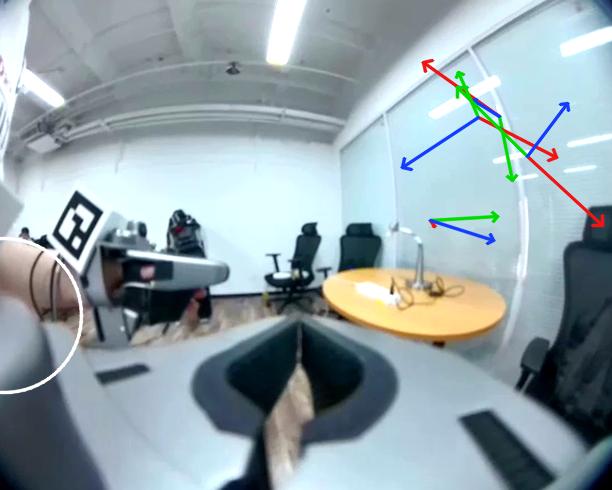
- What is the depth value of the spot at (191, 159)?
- 2.11 meters.
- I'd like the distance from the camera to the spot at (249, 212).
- 2.44 meters.
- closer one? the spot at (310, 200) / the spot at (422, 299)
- The spot at (422, 299).
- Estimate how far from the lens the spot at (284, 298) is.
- 2.51 meters.
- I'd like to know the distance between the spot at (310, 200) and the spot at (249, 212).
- 0.98 meters.
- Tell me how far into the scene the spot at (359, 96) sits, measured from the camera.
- 1.81 meters.
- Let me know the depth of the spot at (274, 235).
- 2.56 meters.
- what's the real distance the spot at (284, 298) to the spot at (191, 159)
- 2.62 meters.
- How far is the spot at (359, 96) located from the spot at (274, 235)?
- 2.41 meters.
